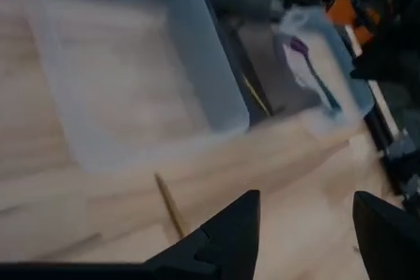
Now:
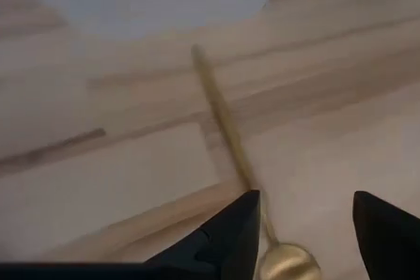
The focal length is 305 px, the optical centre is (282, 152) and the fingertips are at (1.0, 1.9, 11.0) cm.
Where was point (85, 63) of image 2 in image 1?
[87, 188]
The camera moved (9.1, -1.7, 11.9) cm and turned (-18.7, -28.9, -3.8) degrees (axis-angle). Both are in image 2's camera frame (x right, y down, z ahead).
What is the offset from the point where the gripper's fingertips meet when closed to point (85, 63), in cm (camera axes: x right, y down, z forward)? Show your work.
Match in image 1: (87, 188)
Lens distortion: small
Without the rotation = (87, 188) rotated by (18.7, 28.9, 3.8) degrees = (263, 81)
Parallax in x = 263 - 85 = 178 px
Pixels from centre = 263 - 282 = -19 px
Depth = (focal length × move right - pixels from centre × move ahead) / parallax = (305 × 9.1 - (-19) × 11.9) / 178 = (2775.5 - (-226.1)) / 178 = 3001.6 / 178 = 16.9 cm
Right of the camera ≈ -11.1 cm
Down from the camera ≈ -5.0 cm
Offset = (right, down, depth) - fingertips = (-11.1, -5.0, 16.9) - (1.0, 1.9, 11.0) = (-12.1, -6.9, 5.9) cm
Between the fingers? no
